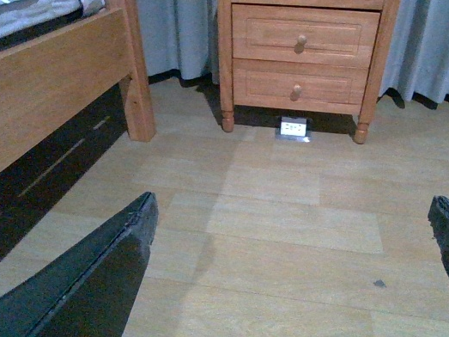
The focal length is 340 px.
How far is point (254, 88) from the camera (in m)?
0.97
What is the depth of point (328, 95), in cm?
94.8
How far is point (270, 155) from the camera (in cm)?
102.4
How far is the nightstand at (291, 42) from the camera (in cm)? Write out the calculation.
Real size ~ 43.3 cm
Endpoints: (219, 36), (387, 51)
Size in the image = sqrt((387 - 219)**2 + (51 - 36)**2) = 169 px
Depth = focal length * real size / size in the image = 340 * 43.3 / 169 = 87.1 cm
